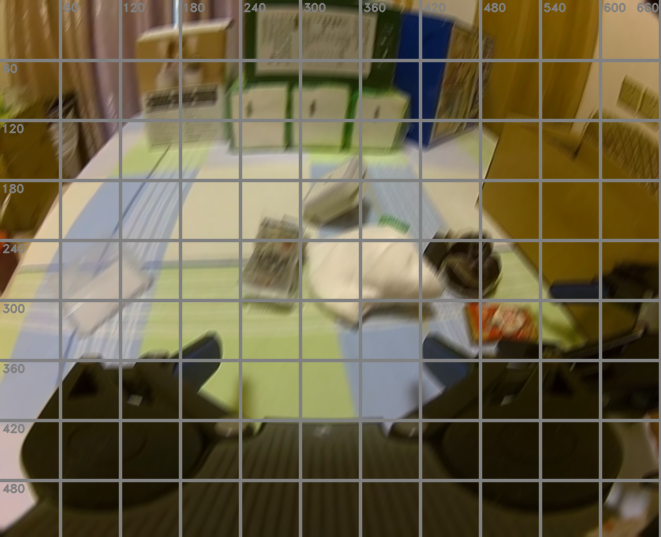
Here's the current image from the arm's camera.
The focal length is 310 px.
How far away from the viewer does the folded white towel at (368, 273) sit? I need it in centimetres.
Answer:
21.8 centimetres
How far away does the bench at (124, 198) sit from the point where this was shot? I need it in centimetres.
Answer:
31.7 centimetres
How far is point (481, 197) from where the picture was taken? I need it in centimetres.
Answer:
35.2 centimetres
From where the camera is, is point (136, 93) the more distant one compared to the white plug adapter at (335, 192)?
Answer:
yes
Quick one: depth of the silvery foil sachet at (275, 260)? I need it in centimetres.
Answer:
24.0 centimetres
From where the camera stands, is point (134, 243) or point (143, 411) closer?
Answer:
point (143, 411)
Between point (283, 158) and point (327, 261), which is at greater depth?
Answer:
point (283, 158)
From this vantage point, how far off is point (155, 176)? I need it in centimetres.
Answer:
35.3 centimetres
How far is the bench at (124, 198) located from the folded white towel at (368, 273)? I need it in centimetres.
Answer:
30.4 centimetres
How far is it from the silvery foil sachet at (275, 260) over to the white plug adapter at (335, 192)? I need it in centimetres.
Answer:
8.3 centimetres
